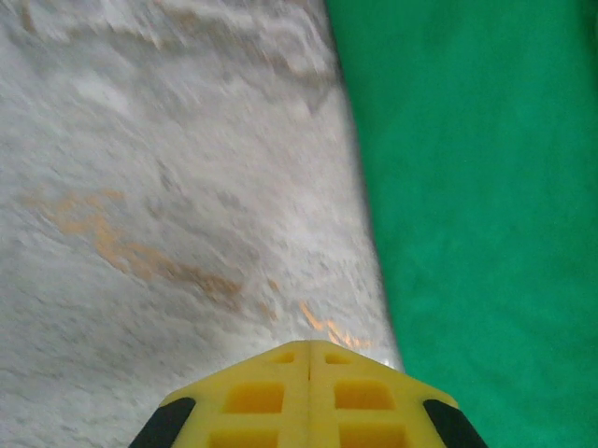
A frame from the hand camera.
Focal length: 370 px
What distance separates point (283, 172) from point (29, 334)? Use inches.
approx 3.7 inches
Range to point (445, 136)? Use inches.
5.3 inches from the camera.
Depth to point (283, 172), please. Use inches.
It's roughly 5.0 inches from the lens.
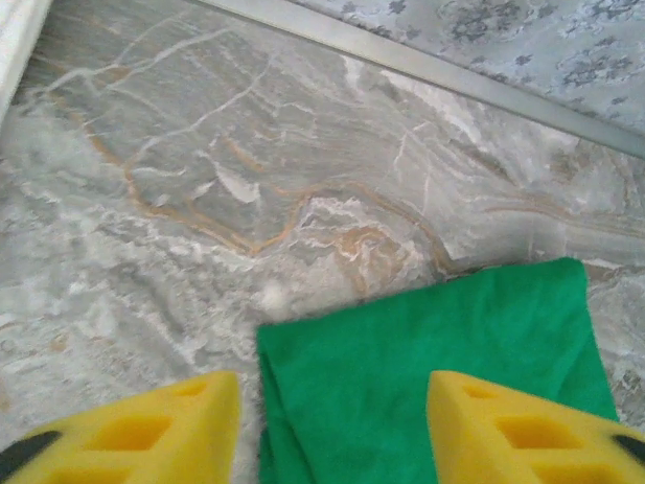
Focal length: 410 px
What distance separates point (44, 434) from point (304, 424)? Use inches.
approx 7.0 inches
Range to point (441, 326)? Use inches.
10.3 inches from the camera.
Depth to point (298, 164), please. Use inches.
It's roughly 10.1 inches from the lens.
